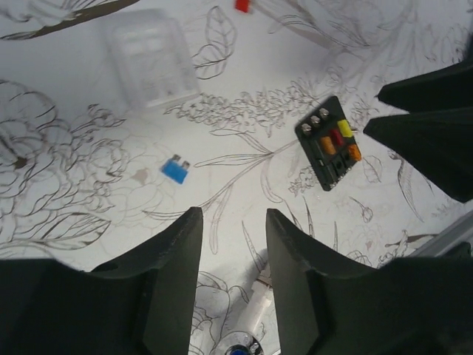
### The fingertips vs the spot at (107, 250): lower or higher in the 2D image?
higher

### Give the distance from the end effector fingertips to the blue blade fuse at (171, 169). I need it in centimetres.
10.1

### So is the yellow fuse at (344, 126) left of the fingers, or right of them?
right

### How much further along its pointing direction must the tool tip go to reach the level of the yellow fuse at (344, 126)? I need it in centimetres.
14.9

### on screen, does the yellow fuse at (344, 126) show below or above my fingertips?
above

